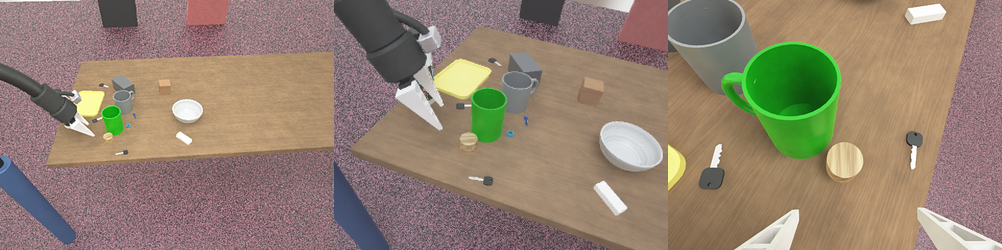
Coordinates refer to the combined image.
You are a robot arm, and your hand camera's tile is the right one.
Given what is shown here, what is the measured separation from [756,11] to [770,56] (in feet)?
0.747

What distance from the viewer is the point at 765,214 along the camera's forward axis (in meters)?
0.207

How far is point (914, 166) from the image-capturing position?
241 mm

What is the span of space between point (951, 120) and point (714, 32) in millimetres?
1341

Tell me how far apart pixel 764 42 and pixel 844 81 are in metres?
0.144

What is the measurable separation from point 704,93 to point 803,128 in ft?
0.624

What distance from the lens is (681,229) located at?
19.5 centimetres

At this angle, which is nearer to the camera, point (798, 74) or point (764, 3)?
point (798, 74)

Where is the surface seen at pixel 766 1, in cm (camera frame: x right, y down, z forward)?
(-12.3, -22.3, 35.4)

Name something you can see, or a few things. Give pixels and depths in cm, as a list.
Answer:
- cylinder (844, 162): 20.7 cm
- key (914, 144): 24.9 cm
- block (925, 14): 34.5 cm
- mug (789, 94): 23.7 cm

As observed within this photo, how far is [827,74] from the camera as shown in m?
0.190

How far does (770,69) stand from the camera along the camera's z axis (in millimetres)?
188

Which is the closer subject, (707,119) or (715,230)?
(715,230)

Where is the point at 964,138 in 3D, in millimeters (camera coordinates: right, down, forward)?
(791, 84, 1197)

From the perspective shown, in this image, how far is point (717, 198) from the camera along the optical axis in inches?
8.26

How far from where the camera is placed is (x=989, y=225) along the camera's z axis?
993 millimetres

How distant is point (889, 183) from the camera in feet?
0.752
